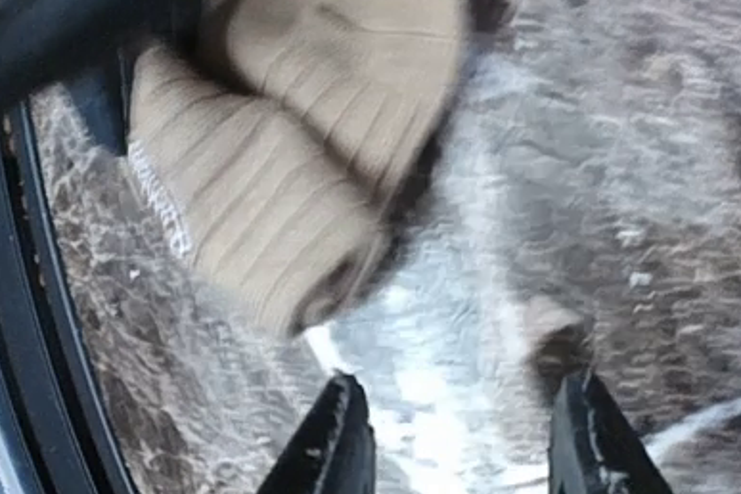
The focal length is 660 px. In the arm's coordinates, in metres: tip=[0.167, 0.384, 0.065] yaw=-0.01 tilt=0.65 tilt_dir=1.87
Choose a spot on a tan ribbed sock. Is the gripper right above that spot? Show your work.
Tan ribbed sock: pixel (270, 182)
Spot straight below the gripper: (526, 326)
Error right in the picture ≈ -0.046 m
Error up in the picture ≈ 0.030 m
Picture right, in the arm's axes = (cos(yaw), sin(yaw)) = (cos(-0.01), sin(-0.01)) = (1.000, -0.010)
Picture up, in the arm's axes = (-sin(yaw), cos(yaw)) = (0.010, 1.000)
Move = error right · picture right + error up · picture up = -0.046 · (1.000, -0.010) + 0.030 · (0.010, 1.000) = (-0.046, 0.030) m
New position = tip + move = (0.167, 0.384) + (-0.046, 0.030) = (0.121, 0.414) m
Distance to move = √((-0.046)² + 0.030²) = 0.055 m
Lined up (within 0.02 m)? 0.055 ≥ 0.02, so no
